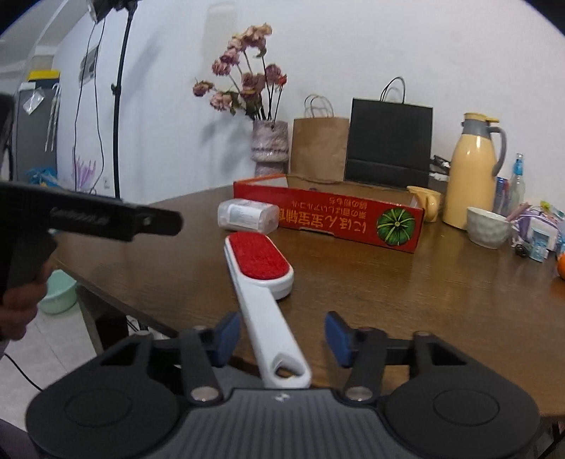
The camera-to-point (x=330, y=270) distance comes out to 30.3 cm.
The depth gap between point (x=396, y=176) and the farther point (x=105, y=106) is 57.5 cm.
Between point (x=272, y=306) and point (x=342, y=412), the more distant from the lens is point (x=272, y=306).
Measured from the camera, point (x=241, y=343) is 18.1 cm away.
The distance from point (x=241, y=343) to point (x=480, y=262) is 39.9 cm.
